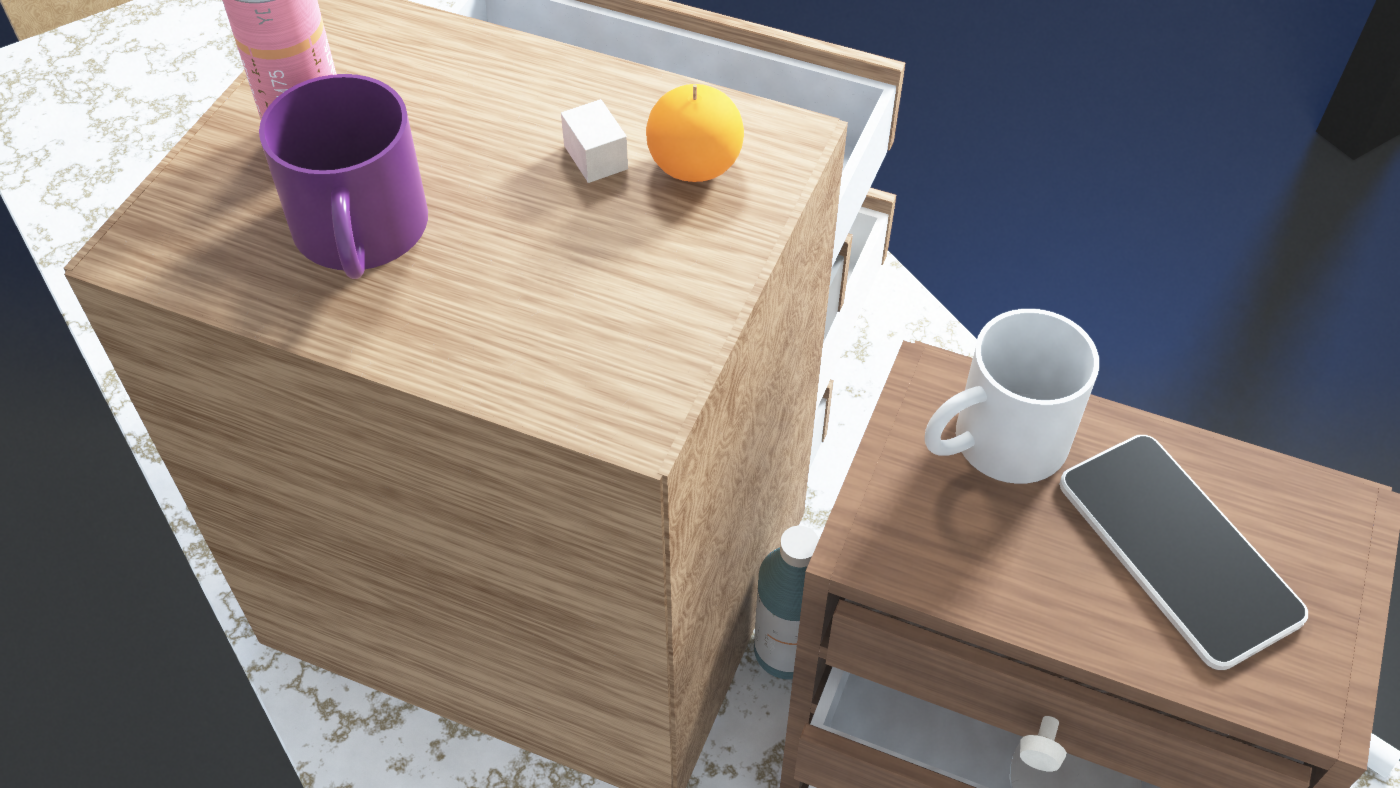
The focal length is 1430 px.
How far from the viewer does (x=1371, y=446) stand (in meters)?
2.468

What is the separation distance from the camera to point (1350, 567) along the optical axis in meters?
0.878

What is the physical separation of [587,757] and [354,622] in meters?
0.215

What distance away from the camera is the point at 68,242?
1540mm

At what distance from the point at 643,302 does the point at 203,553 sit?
651mm

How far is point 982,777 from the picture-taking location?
3.205ft

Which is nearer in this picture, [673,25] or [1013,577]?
[1013,577]

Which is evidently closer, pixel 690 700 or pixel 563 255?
pixel 563 255

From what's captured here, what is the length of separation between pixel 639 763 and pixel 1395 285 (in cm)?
213.8

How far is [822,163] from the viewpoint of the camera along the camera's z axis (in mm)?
924

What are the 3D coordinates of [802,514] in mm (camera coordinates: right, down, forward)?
(95, 112, 1325)

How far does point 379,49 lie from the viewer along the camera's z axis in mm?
992

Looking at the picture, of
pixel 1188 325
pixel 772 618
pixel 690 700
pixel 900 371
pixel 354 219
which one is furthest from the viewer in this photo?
pixel 1188 325

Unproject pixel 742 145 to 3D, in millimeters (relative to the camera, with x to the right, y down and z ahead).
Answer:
(28, -163, 934)

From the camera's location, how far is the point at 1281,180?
285.8 centimetres

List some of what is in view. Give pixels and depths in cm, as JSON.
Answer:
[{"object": "phone", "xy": [1183, 552], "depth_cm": 87.5}]

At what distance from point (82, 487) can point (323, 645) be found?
1424 millimetres

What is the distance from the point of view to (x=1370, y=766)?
117.3 centimetres
